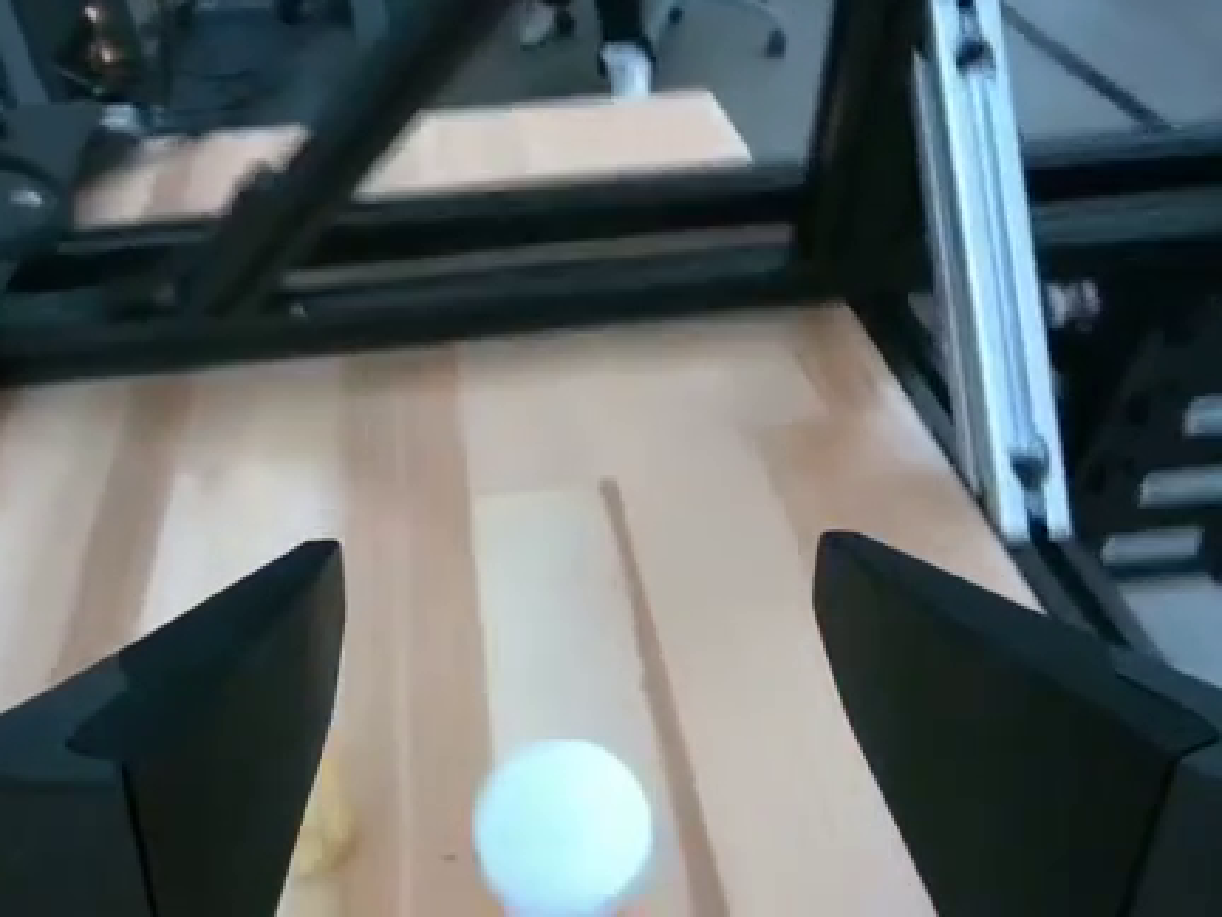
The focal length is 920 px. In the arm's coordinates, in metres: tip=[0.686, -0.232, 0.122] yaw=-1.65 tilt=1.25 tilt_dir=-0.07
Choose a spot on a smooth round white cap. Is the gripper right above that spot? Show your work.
Smooth round white cap: at (558, 808)
Where the gripper would land: (570, 792)
Gap right in the picture ≈ -0.002 m
Gap up in the picture ≈ -0.002 m
Picture right, in the arm's axes = (cos(yaw), sin(yaw)) = (cos(-1.65), sin(-1.65)) = (-0.079, -0.997)
Picture up, in the arm's axes = (-sin(yaw), cos(yaw)) = (0.997, -0.079)
Move = gap right × picture right + gap up × picture up = -0.002 × (-0.079, -0.997) + (-0.002) × (0.997, -0.079) = (-0.002, 0.002) m
New position = tip + move = (0.686, -0.232) + (-0.002, 0.002) = (0.684, -0.230) m
Distance to move = √((-0.002)² + 0.002²) = 0.003 m
Lined up (within 0.02 m)? 0.003 < 0.02, so yes
